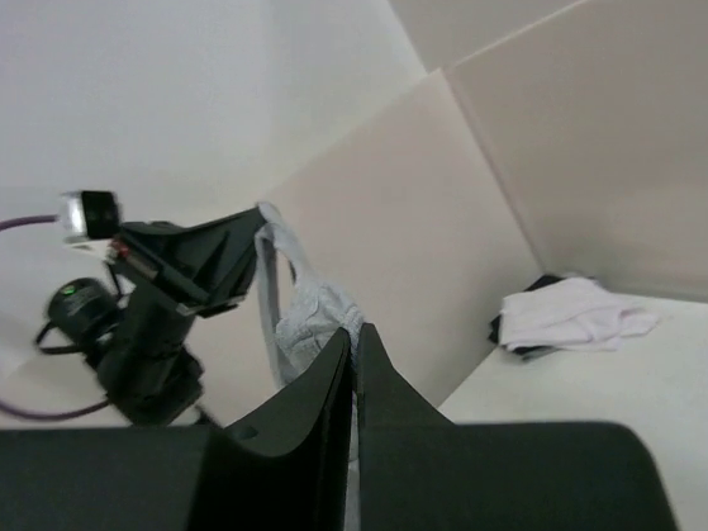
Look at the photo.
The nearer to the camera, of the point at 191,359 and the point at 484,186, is the point at 191,359.
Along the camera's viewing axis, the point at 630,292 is 1026 millimeters out.
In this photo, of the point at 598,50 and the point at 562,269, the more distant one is the point at 562,269.
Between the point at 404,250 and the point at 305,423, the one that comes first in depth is the point at 305,423.
